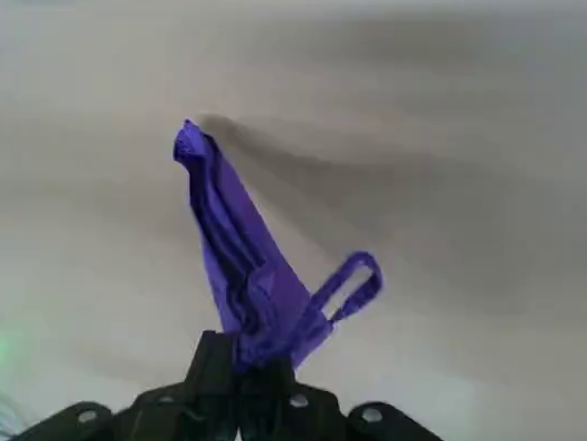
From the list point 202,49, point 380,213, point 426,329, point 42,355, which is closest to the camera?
point 202,49

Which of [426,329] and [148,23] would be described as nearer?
[148,23]

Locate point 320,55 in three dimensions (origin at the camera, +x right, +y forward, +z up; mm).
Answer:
(21, 328, 126)

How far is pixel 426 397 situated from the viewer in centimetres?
47.2

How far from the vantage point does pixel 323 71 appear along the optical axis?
333 millimetres

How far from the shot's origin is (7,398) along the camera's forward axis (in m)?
0.729

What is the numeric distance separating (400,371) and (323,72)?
320mm

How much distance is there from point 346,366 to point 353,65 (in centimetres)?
32.1

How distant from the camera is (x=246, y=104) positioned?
36.2cm

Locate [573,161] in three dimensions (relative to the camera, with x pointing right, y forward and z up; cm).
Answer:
(20.5, 32.1, 4.4)

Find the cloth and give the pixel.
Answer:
(245, 269)

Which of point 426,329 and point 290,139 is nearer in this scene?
point 290,139

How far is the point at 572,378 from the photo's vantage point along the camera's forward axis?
16.30 inches

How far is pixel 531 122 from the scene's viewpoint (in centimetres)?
31.5

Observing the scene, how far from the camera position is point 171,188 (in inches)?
16.63

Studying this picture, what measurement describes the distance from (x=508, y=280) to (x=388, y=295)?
0.106 m

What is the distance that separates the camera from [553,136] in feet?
1.037

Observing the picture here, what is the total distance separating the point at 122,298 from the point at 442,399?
1.277 feet
